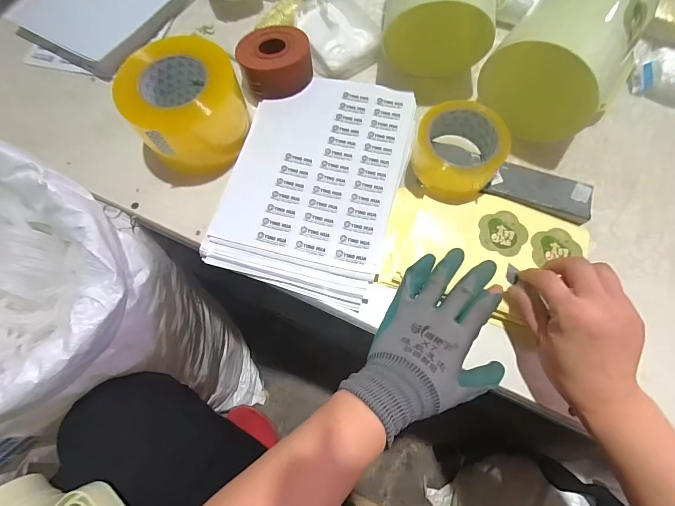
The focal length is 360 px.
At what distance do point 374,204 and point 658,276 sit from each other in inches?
13.60

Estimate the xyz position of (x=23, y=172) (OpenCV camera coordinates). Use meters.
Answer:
(-0.338, -0.087, 0.384)

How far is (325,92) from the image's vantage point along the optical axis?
495 mm

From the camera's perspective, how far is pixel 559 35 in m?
0.381

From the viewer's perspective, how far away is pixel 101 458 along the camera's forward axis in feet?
1.336

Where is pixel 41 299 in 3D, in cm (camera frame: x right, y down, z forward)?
(-33.9, 5.3, 40.8)

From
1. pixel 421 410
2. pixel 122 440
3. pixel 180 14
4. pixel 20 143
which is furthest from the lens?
pixel 180 14

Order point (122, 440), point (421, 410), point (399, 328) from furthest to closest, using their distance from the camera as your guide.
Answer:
point (122, 440) → point (399, 328) → point (421, 410)

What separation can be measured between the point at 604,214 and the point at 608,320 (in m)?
0.199

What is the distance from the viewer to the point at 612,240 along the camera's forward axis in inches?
17.01

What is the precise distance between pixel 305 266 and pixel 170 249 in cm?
26.4

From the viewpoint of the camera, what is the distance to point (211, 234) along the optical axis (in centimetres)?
42.0

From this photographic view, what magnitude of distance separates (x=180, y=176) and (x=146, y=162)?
6.6 cm

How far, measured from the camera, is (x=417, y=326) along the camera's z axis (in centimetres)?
35.3

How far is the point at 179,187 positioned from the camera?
46.4cm

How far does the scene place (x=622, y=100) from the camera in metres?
0.499

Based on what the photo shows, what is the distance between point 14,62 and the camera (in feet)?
1.724

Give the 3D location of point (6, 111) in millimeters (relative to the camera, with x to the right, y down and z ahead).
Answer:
(-476, -203, 512)

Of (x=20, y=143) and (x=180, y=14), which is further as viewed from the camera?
(x=180, y=14)

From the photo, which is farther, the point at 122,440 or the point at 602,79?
the point at 122,440

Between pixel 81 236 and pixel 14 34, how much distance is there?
434 millimetres

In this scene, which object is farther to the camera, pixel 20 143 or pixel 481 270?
pixel 20 143

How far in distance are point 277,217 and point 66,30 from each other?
453mm
